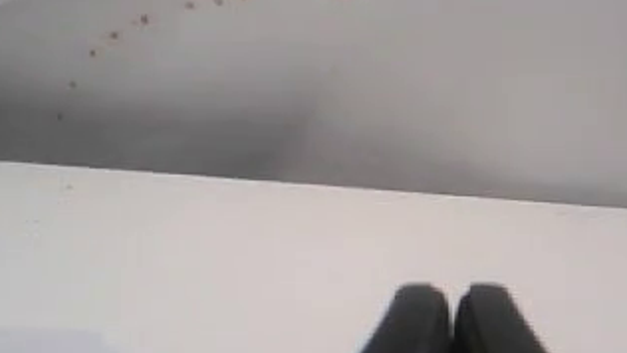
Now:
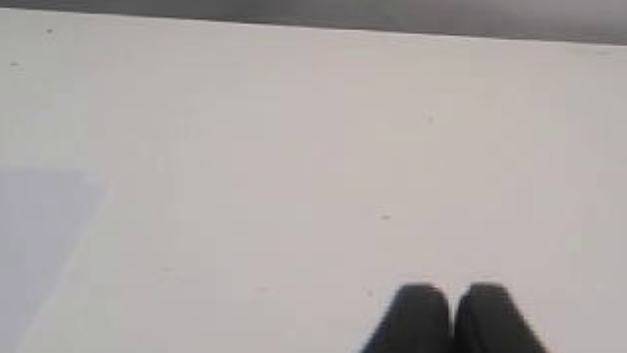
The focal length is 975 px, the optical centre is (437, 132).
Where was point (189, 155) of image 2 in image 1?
[196, 319]
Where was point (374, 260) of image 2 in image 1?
out of view
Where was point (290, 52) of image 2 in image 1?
[292, 212]
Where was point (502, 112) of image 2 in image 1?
[486, 277]
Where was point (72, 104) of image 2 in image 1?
[90, 265]
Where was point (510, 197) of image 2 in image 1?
out of view
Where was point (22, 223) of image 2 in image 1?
out of view
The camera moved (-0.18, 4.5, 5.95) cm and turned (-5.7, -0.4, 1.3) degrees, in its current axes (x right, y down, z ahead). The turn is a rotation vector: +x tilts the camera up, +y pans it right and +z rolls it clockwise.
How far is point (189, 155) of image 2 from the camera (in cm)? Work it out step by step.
Match in image 1: (196, 319)
Lens distortion: small
Without the rotation = (196, 319) rotated by (5.7, 0.4, -1.3) degrees = (210, 225)
Disparity in y = 225 − 155 = 70 px
Pixels from centre = 225 − 132 = 93 px
Depth = (focal length × move down − pixels from centre × move ahead) / disparity = (975 × 4.5 − 93 × 5.95) / 70 = (4387.5 − 553.35) / 70 = 3834.15 / 70 = 54.8 cm
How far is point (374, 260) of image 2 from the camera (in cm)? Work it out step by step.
Match in image 1: out of view, so can't triangulate
Depth ≈ 48.3 cm
